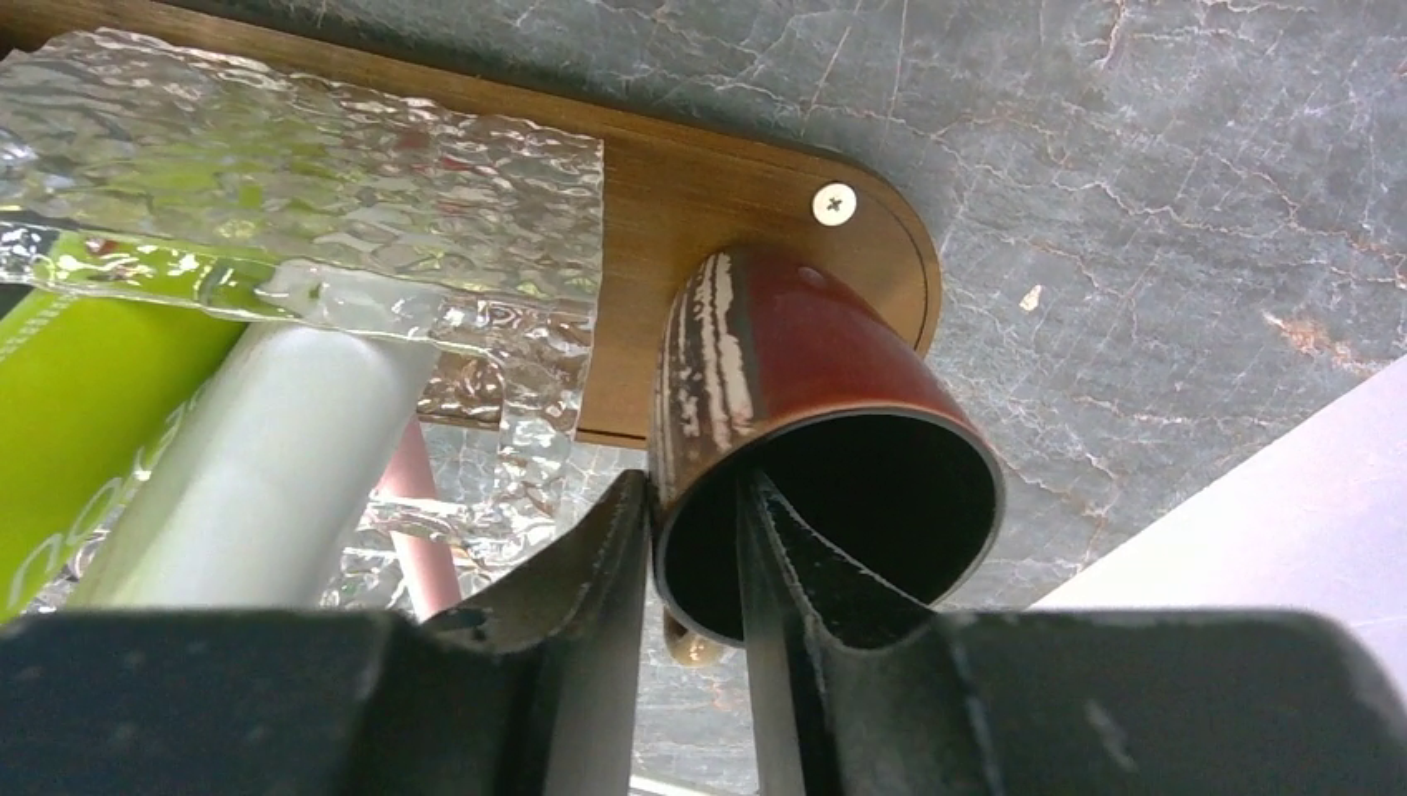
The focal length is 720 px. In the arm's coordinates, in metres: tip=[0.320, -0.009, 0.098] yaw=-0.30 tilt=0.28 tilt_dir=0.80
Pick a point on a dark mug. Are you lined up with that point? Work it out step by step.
Dark mug: pixel (798, 393)
Going straight down, the gripper lands at: (692, 480)
Offset right in the image ≈ 0.016 m
Offset up in the image ≈ 0.033 m
Image right, in the arm's axes = (cos(yaw), sin(yaw)) = (cos(-0.30), sin(-0.30)) = (0.955, -0.296)
Image up, in the arm's axes = (-sin(yaw), cos(yaw)) = (0.296, 0.955)
Move = offset right × image right + offset up × image up = 0.016 × (0.955, -0.296) + 0.033 × (0.296, 0.955) = (0.025, 0.027) m
New position = tip + move = (0.320, -0.009) + (0.025, 0.027) = (0.345, 0.018) m
Length of the move = √(0.025² + 0.027²) = 0.037 m
Lined up (within 0.02 m)? 0.037 ≥ 0.02, so no
